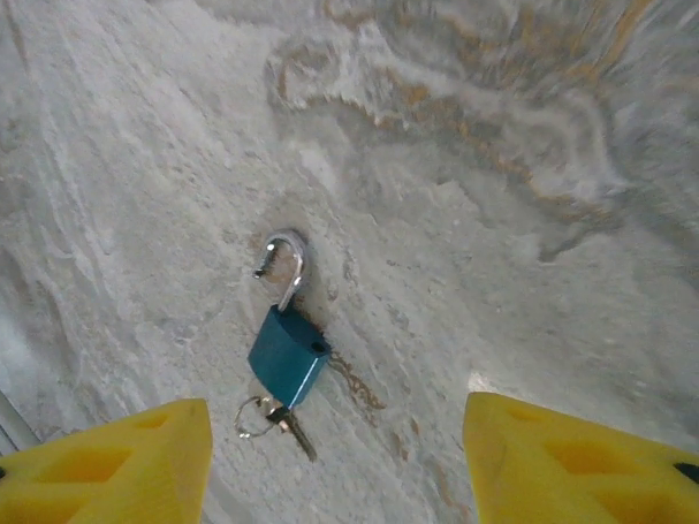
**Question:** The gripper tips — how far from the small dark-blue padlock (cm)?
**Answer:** Around 5.0 cm to the small dark-blue padlock.

